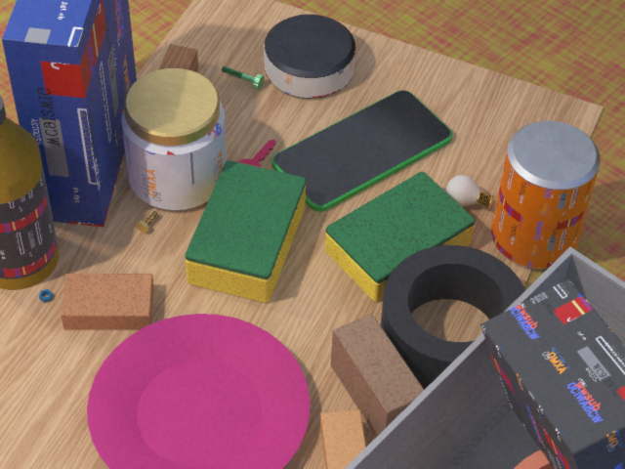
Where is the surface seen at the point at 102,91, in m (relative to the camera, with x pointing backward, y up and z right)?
(-1.109, 0.115, -0.170)

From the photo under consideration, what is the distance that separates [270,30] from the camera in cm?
128.4

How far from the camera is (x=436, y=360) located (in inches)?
40.97

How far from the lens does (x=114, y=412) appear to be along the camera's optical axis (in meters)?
1.045

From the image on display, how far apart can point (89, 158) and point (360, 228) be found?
229mm

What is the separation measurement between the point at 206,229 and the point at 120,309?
0.318 feet

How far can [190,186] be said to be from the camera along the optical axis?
1160mm

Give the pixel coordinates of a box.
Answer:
(372, 371)

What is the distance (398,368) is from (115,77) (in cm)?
35.1

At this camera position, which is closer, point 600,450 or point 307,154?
point 600,450

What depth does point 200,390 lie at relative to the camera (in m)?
1.068

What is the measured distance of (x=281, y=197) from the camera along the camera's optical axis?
1.149m

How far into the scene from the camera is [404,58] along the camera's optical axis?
1.314m

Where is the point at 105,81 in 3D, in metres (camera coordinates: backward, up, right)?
(-1.119, 0.124, -0.168)

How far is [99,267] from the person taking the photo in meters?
1.146

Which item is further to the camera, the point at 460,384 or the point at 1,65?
the point at 1,65

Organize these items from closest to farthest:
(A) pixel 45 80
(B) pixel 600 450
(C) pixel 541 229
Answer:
(B) pixel 600 450
(A) pixel 45 80
(C) pixel 541 229

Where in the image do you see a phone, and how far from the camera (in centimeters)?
(363,149), 122.7 centimeters

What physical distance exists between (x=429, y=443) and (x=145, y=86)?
1.319ft
